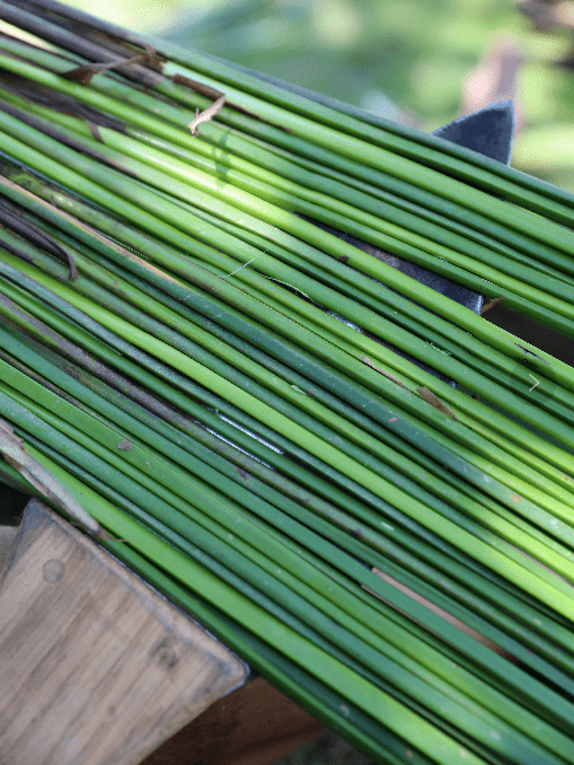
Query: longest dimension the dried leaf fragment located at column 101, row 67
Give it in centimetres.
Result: 5.0
